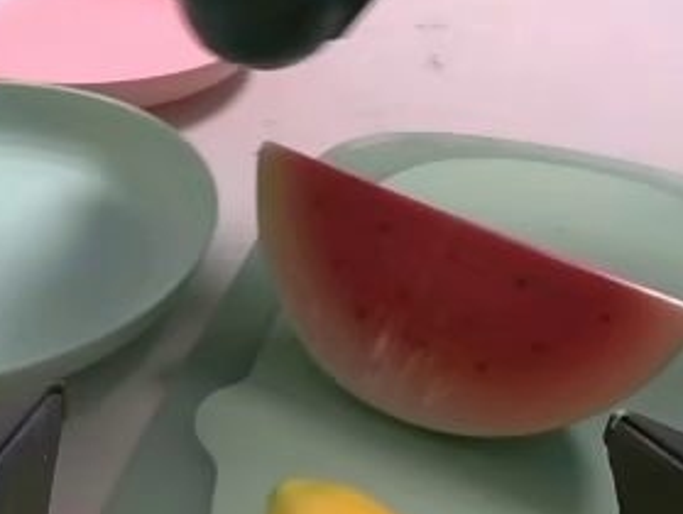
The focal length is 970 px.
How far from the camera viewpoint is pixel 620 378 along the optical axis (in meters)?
0.267

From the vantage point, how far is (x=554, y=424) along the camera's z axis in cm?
27.9

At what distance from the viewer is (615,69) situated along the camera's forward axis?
538 millimetres

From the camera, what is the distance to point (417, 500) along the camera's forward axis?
0.273 m

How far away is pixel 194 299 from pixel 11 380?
3.46 inches

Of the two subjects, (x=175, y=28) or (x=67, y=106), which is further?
(x=175, y=28)

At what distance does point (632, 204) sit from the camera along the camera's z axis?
1.387 feet

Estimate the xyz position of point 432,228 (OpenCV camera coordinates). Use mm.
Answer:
(25, -7, 278)

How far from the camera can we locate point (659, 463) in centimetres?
11.3

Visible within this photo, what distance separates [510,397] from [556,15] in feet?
1.234

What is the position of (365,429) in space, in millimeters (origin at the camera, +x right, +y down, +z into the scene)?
(7, 53, 295)

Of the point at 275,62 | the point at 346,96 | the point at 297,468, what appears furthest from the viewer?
the point at 346,96

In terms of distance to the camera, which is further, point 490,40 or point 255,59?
point 490,40

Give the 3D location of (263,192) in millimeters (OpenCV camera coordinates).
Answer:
(-25, -19, 299)

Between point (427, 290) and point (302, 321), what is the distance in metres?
0.043

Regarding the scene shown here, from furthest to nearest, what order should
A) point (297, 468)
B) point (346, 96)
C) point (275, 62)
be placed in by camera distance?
1. point (346, 96)
2. point (275, 62)
3. point (297, 468)

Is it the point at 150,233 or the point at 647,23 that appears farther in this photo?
the point at 647,23

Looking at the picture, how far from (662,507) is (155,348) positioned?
231 millimetres

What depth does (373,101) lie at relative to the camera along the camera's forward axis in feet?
1.595

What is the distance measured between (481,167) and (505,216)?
0.134 feet

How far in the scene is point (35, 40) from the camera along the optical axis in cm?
50.8

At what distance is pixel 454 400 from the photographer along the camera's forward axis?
0.284m

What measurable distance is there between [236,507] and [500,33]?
0.381m
